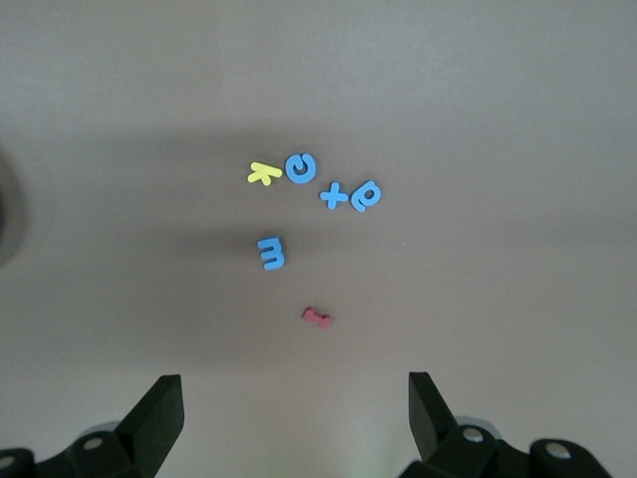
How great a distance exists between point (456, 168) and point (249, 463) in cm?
49.9

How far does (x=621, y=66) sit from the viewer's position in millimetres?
376

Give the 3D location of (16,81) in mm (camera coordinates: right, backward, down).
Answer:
(-306, -384, -160)

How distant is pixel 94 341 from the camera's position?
0.490 metres

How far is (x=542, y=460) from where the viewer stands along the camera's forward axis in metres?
0.092

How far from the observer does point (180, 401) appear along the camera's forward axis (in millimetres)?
154

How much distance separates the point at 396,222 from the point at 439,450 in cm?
34.6

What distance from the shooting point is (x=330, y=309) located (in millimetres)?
472

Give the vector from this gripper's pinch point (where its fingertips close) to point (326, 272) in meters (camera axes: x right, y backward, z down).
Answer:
(0.018, -0.291, -0.023)

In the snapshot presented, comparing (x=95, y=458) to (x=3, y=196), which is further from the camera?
(x=3, y=196)

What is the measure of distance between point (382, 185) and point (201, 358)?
0.316 metres

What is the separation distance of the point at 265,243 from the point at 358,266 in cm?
11.2

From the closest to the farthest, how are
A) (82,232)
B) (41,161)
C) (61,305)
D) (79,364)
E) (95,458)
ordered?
1. (95,458)
2. (41,161)
3. (82,232)
4. (61,305)
5. (79,364)

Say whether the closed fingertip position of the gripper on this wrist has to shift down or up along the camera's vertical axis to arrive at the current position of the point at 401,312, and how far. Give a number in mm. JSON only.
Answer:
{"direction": "down", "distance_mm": 28}

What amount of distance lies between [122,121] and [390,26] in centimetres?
28.6

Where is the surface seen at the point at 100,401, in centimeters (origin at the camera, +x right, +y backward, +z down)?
(-30.3, -52.4, 22.1)

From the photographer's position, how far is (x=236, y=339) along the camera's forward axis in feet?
1.600

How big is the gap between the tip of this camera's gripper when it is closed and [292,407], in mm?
400

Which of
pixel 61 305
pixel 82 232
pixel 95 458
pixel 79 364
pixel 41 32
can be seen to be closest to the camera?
pixel 95 458

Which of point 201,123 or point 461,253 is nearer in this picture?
point 201,123

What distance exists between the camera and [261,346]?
0.491 m

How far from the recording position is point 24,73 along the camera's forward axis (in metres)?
0.381

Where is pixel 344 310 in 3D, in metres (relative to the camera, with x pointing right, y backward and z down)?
(0.030, -0.472, 0.085)

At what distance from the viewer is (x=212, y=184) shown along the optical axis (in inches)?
16.51

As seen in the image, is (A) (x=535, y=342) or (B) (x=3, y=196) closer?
(B) (x=3, y=196)

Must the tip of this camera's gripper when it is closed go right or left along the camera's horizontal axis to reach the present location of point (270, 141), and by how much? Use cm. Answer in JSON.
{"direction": "left", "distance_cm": 4.2}

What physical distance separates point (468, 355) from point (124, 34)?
0.529 m
